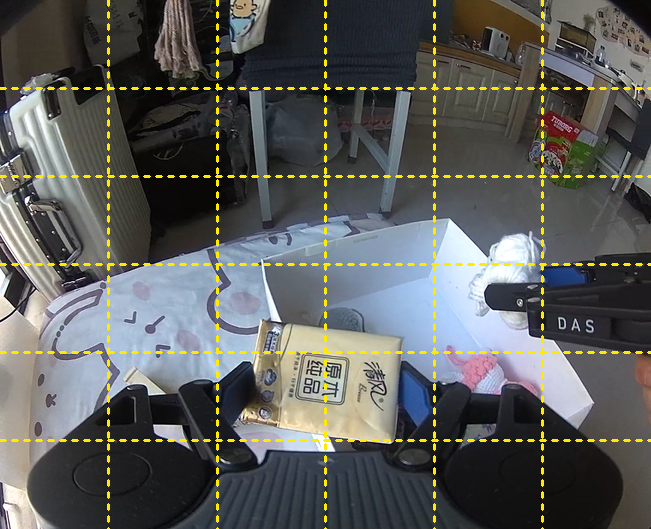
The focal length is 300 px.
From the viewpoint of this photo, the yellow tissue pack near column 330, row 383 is 129mm away.
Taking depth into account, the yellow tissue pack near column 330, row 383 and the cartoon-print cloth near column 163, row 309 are 380mm apart.
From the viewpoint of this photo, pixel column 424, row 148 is 1225mm away.
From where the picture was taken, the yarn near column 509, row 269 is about 173mm away.
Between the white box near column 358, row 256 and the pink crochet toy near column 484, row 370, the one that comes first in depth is the pink crochet toy.
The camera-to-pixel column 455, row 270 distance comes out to 407mm.
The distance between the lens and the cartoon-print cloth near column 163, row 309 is 417mm.
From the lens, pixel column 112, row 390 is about 330mm away.
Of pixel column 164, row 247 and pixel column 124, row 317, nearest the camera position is pixel column 124, row 317.
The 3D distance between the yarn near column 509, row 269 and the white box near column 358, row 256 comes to 224mm.
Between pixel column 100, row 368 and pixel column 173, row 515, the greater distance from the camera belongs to pixel column 100, row 368.
